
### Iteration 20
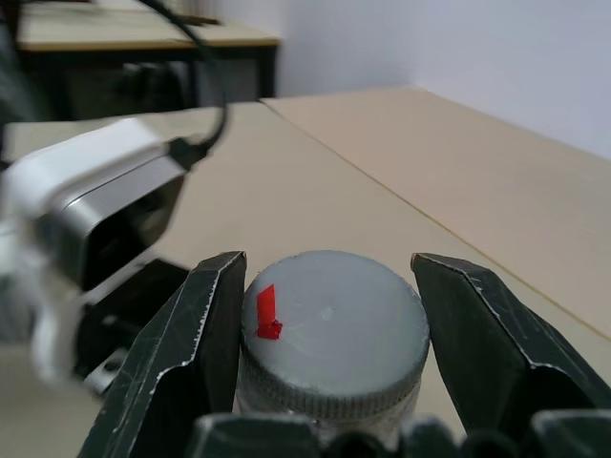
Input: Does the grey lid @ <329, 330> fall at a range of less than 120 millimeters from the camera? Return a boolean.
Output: True
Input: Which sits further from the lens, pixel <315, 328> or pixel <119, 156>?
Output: pixel <119, 156>

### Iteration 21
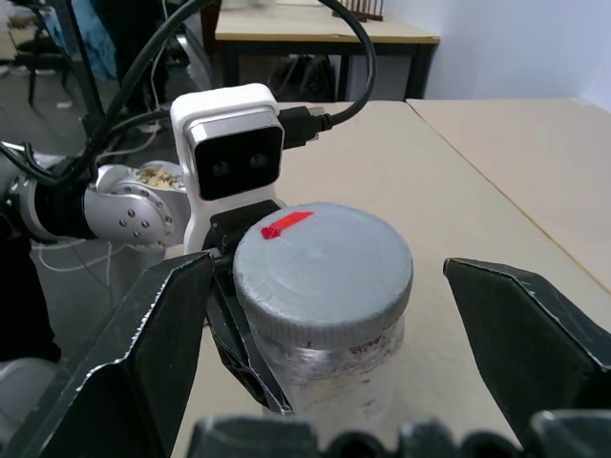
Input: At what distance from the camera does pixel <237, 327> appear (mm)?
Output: 135
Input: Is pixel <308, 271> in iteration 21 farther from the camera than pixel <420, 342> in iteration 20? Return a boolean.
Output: True

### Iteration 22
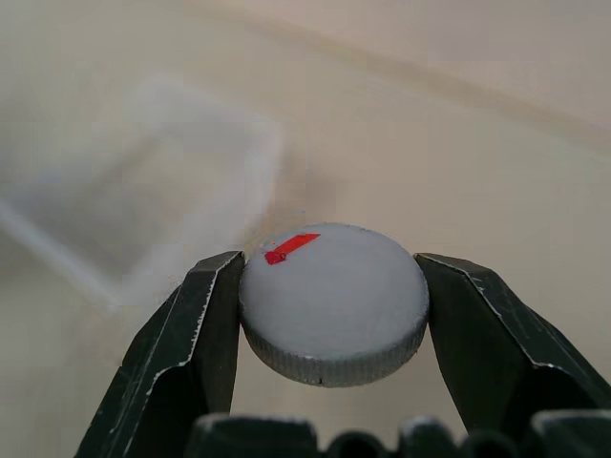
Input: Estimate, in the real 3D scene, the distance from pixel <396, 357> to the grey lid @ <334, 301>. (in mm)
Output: 18
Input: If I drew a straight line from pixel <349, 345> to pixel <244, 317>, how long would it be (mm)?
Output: 25
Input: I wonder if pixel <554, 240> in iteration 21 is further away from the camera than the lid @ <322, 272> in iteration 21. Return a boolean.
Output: True
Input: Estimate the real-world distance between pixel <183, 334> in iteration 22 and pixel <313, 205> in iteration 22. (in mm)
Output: 136
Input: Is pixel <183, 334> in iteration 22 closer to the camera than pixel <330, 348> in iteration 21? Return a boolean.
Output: True
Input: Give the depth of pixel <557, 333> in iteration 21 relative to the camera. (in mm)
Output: 63
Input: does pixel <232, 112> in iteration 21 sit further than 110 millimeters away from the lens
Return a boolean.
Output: True
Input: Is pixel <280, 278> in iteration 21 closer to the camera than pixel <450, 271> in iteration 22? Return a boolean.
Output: False
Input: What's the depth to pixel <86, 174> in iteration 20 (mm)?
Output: 107
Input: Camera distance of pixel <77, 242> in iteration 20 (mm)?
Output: 107
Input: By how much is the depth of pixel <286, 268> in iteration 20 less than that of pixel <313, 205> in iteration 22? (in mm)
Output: 94
